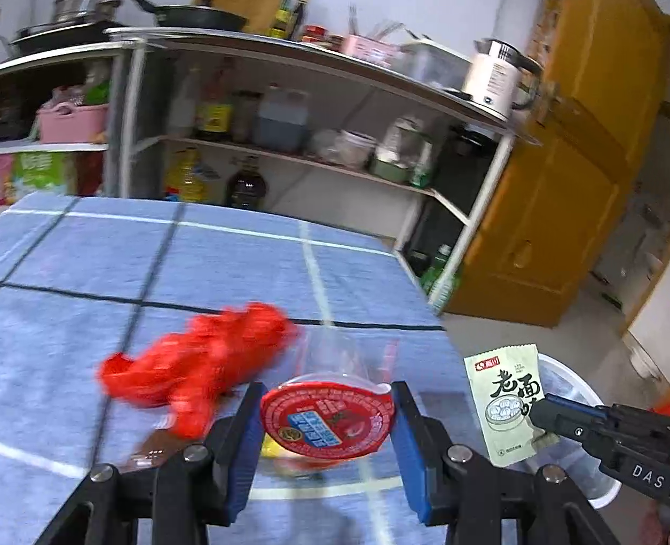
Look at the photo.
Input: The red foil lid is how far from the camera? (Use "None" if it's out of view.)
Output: Approximately 10.3 cm
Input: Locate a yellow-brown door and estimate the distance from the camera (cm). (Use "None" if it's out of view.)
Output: column 571, row 194, 101.9 cm
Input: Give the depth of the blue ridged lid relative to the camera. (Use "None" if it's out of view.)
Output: None
